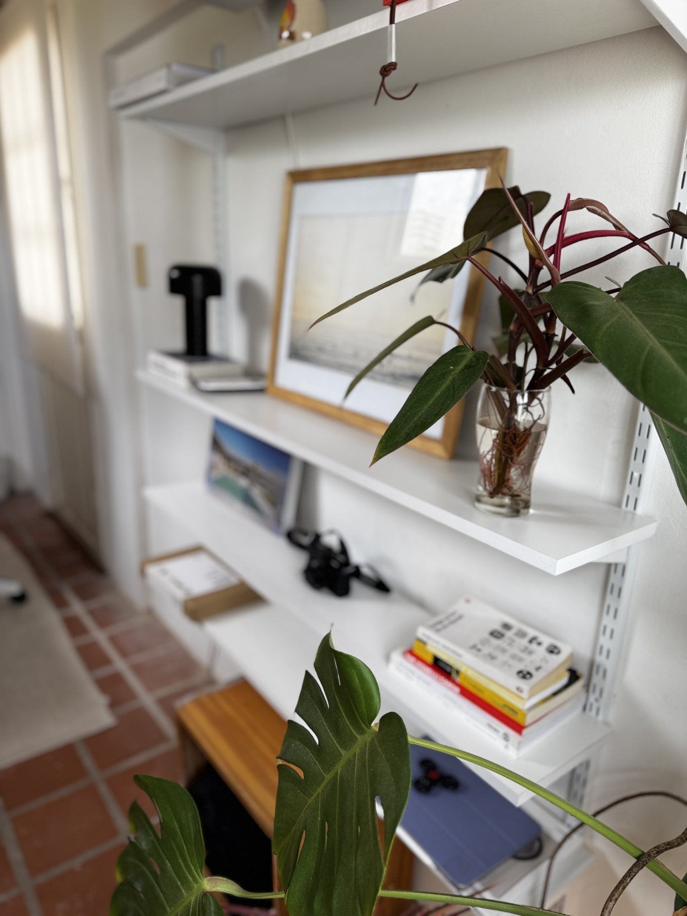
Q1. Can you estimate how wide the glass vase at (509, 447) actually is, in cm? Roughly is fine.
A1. Maybe 7 cm.

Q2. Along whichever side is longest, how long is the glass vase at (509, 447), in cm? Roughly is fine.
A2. It comes to about 15 cm.

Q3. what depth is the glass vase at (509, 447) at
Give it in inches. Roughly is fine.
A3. 40 in.

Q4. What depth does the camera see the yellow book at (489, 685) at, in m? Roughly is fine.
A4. The yellow book at (489, 685) sits about 1.07 m away.

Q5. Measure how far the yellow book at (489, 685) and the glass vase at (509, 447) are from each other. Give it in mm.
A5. About 300 mm.

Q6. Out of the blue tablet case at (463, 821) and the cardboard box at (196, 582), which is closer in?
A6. Should be the blue tablet case.

